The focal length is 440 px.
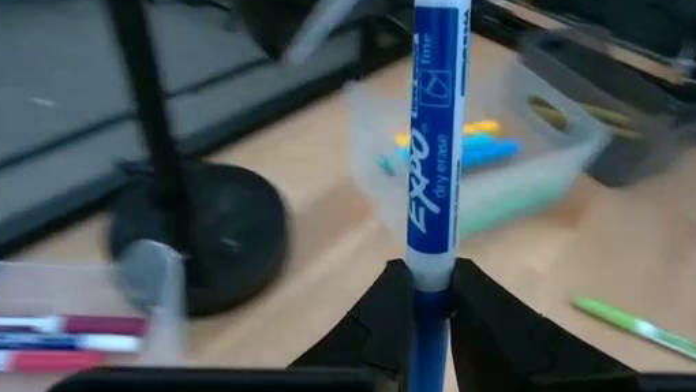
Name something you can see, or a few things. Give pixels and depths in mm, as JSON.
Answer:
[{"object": "blue marker", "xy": [433, 149], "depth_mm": 85}]

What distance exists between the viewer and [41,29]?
218.4cm

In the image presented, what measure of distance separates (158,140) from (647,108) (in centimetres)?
52.3

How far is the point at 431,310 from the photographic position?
0.312 ft

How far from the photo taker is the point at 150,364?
27.2 cm

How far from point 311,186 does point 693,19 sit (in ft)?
1.244

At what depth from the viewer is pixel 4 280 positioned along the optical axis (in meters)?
0.278

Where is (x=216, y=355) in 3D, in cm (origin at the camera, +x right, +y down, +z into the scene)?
(-8.5, 10.4, 28.9)

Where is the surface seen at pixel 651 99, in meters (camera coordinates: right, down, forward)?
(0.356, -0.114, 0.495)

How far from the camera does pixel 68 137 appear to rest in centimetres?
166.2

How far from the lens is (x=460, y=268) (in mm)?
98

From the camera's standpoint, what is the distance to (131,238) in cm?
31.0

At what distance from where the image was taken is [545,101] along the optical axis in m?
0.415

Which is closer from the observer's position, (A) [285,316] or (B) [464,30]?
(B) [464,30]

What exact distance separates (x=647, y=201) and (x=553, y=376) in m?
0.478

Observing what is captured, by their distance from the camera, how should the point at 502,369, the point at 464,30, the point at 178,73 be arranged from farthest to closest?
the point at 178,73 → the point at 464,30 → the point at 502,369

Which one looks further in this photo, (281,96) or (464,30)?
(281,96)

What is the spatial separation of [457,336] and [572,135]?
0.364 meters
